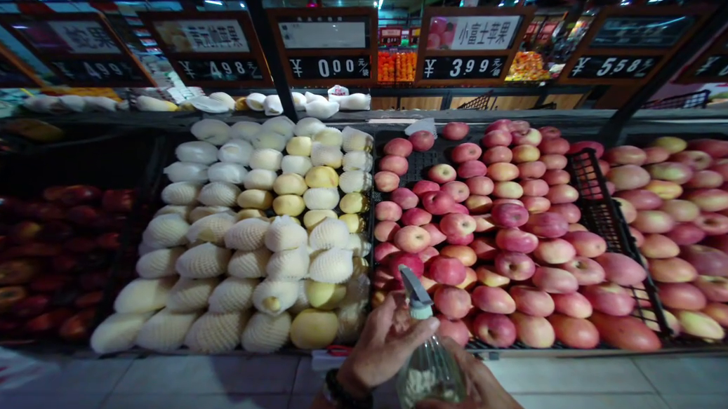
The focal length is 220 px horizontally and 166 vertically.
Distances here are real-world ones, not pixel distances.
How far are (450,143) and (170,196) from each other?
2.602 ft

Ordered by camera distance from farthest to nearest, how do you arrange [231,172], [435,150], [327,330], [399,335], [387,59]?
[387,59] > [435,150] > [231,172] > [327,330] > [399,335]

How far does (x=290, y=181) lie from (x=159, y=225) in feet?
0.990

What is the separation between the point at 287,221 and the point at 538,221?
22.15 inches

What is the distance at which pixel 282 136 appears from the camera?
0.649 meters

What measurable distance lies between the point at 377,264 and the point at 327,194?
0.259 m

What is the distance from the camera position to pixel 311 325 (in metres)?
0.426

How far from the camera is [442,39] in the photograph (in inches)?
22.44

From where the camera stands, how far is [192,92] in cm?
518.1

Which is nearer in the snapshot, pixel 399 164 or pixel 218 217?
pixel 218 217

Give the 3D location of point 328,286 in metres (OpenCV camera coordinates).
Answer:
(-0.070, 0.215, 0.459)

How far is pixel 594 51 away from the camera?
556mm

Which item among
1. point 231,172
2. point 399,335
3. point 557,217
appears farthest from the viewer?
point 231,172

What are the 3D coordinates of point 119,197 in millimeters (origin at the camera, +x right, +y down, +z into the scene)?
(-654, -28, 620)

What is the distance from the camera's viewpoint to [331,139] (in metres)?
0.610

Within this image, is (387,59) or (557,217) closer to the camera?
(557,217)

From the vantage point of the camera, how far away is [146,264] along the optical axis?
49.2 cm

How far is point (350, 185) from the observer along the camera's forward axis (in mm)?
587

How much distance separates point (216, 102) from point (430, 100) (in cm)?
254.3

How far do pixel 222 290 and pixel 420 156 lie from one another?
0.645 m

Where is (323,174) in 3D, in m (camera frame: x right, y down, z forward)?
(-0.104, -0.105, 0.572)

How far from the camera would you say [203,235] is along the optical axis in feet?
1.604

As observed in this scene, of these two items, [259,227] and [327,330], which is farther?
[259,227]
